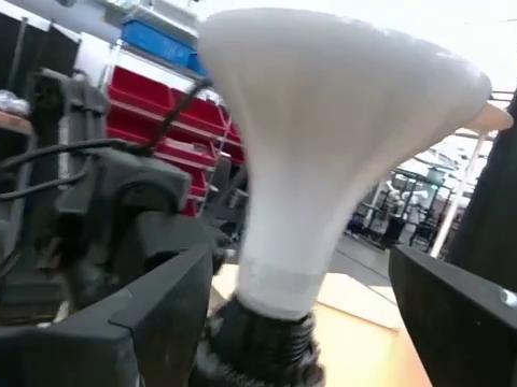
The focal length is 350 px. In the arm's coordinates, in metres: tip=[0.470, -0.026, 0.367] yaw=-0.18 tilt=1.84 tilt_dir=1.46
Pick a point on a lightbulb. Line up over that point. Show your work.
Lightbulb: pixel (331, 140)
Going straight down, the gripper lands at: (301, 254)
Offset right in the image ≈ 0.000 m
Offset up in the image ≈ 0.002 m
Image right, in the arm's axes = (cos(yaw), sin(yaw)) = (cos(-0.18), sin(-0.18)) = (0.984, -0.179)
Image up, in the arm's axes = (-sin(yaw), cos(yaw)) = (0.179, 0.984)
Move = offset right * image right + offset up * image up = 0.000 * (0.984, -0.179) + 0.002 * (0.179, 0.984) = (0.000, 0.002) m
Goal = tip + move = (0.470, -0.026) + (0.000, 0.002) = (0.470, -0.024) m
Distance to move = sqrt(0.000^2 + 0.002^2) = 0.002 m
Lined up to begin with (within 0.02 m)? 0.002 < 0.02, so yes
